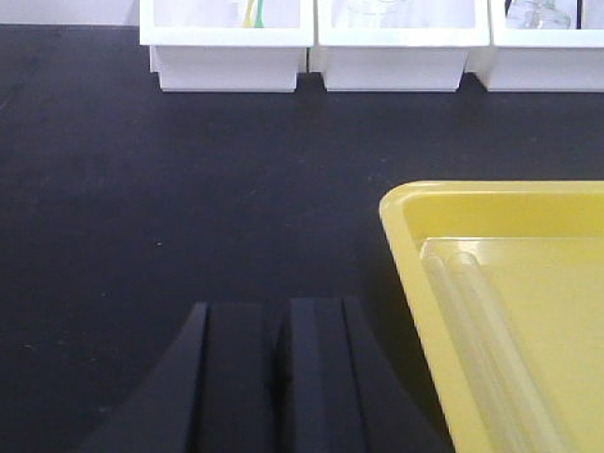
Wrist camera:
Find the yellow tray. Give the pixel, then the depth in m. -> x=595, y=333, 0.352 meters
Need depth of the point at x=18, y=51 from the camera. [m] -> 0.663 meters
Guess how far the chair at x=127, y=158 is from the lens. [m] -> I can't tell, because I don't see any chair.
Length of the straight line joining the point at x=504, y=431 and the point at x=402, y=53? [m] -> 0.380 meters
